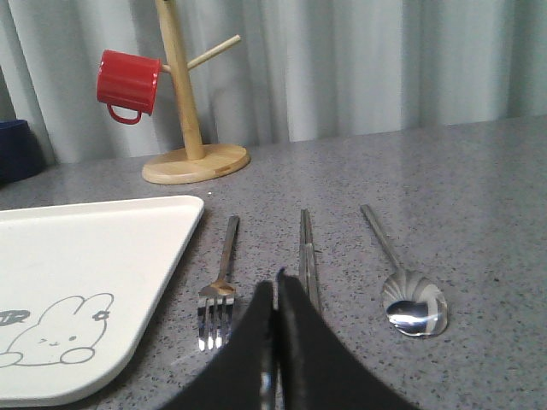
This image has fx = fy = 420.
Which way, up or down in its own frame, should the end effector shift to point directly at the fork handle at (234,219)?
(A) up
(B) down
B
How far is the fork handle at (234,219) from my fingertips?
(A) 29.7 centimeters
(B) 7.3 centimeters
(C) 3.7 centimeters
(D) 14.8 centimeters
A
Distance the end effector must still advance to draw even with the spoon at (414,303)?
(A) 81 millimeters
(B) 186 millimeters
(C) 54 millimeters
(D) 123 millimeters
D
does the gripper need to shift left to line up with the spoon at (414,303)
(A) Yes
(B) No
B
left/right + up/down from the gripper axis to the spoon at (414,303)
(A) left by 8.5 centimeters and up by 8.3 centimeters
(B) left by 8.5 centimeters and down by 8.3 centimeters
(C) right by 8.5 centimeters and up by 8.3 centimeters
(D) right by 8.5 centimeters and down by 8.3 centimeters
D
